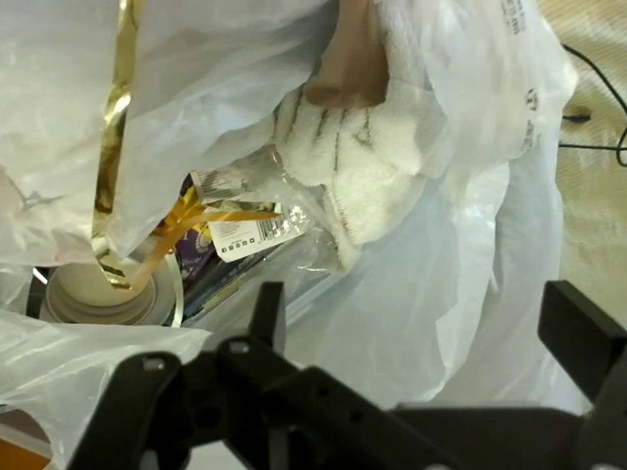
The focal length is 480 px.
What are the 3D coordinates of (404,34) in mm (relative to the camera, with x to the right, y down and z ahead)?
(49, -107, 255)

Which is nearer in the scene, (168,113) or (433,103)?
(168,113)

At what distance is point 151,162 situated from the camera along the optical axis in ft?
0.59

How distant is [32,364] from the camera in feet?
0.79

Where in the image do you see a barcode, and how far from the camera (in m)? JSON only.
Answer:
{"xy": [238, 238], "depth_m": 0.328}

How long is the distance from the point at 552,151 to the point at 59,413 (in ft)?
1.77

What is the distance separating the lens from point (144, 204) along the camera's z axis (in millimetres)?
190

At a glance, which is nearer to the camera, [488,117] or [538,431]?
[538,431]

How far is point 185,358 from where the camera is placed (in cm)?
29.7

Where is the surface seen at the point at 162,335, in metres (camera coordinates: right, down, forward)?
(-0.093, 0.062, 0.297)

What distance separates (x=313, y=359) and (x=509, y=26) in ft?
0.83

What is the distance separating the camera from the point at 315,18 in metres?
0.21

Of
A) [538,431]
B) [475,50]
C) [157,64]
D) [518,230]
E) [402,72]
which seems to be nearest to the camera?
[538,431]

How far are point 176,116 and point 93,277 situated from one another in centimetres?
16.6

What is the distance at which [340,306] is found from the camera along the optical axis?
0.37 metres

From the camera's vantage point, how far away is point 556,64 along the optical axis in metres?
0.21

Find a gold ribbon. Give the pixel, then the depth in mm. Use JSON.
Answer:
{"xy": [112, 131], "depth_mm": 168}

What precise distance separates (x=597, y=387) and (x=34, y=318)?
0.26 m

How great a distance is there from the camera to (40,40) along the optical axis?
147mm
